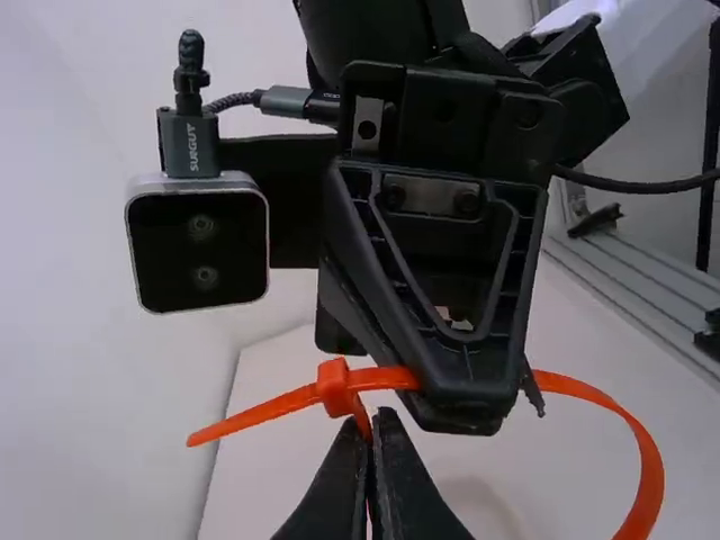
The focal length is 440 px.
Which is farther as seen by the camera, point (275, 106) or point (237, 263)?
point (275, 106)

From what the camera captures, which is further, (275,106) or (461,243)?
(275,106)

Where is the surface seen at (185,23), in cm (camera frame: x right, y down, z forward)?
(-30.0, -40.9, 70.7)

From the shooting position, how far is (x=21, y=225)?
1.738 ft

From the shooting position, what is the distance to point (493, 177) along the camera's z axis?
0.437 feet

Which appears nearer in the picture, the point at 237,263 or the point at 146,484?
the point at 237,263

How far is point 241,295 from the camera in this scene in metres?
0.152

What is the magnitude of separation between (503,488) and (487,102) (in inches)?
18.79

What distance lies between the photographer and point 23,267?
50.6cm

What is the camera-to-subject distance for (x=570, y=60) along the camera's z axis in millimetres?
212

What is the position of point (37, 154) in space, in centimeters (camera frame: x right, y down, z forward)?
(-46.4, -16.7, 60.7)

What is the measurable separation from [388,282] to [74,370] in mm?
560

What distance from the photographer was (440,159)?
0.460 feet

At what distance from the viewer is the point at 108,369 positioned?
572 millimetres

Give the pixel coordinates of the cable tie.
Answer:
(339, 386)

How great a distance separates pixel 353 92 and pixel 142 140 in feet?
2.540

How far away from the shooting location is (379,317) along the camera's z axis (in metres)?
0.098

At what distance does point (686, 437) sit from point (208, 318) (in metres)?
0.809
